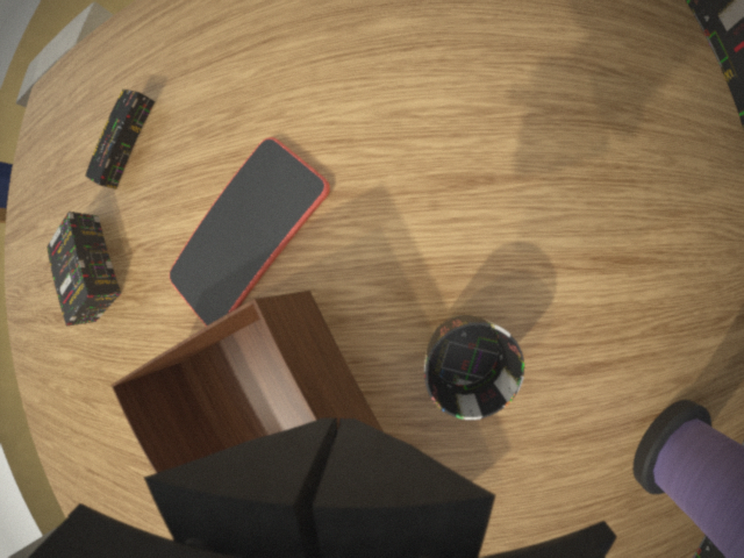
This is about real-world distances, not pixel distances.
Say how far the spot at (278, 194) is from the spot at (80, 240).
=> 8.6 inches
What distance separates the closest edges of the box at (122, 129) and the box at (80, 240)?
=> 1.4 inches
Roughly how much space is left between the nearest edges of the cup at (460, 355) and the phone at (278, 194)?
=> 4.5 inches
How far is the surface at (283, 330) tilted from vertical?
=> 0 deg
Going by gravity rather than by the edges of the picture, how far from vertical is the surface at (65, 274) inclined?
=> 90 deg
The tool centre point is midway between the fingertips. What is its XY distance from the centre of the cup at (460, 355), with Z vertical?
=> 2.1 inches
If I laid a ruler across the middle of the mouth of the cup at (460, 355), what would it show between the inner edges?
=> 2.0 inches
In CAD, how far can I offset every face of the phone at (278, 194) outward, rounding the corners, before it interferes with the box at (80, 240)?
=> 3.1 inches
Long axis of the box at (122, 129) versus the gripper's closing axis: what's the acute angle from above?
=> 63 deg
